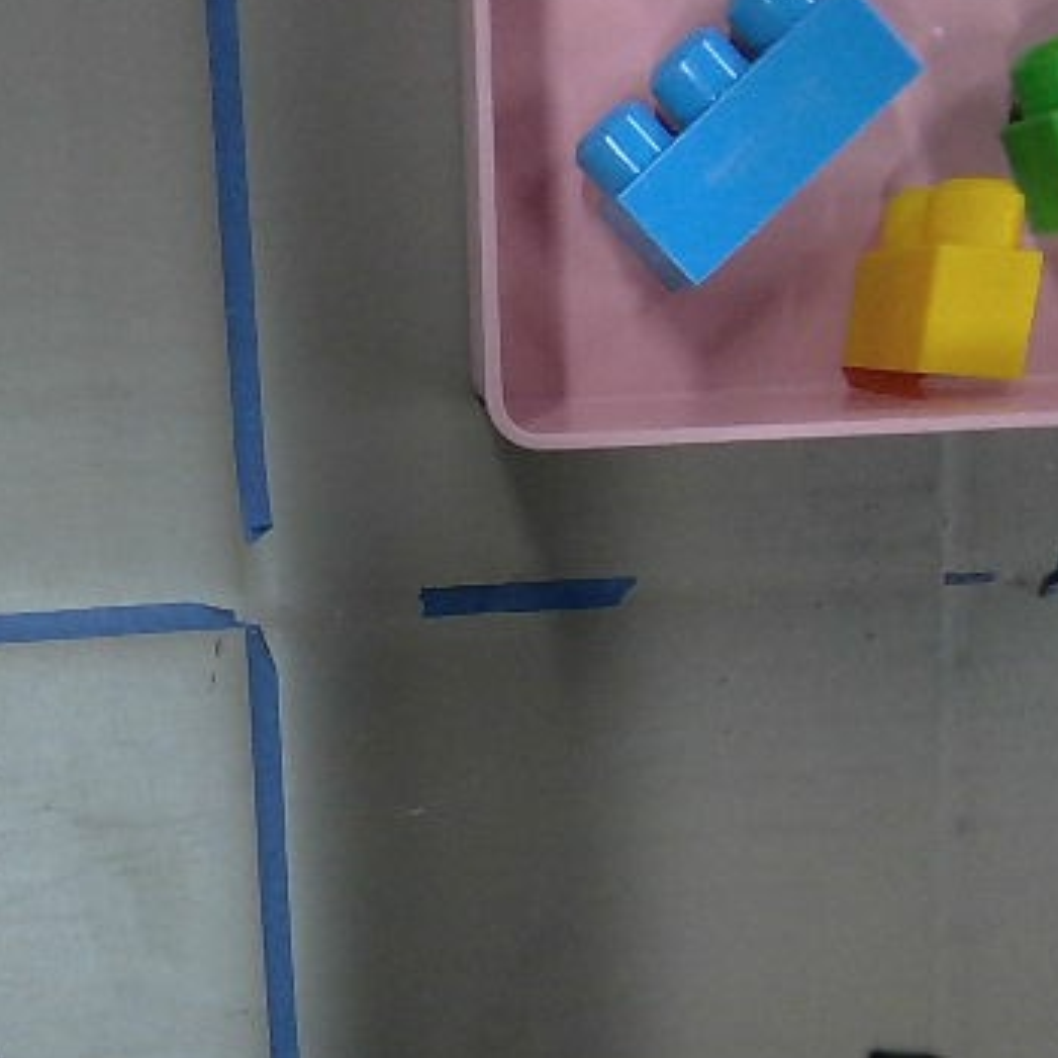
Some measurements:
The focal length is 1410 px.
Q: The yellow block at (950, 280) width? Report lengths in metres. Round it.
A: 0.06
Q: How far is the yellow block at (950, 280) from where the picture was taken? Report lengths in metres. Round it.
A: 0.41
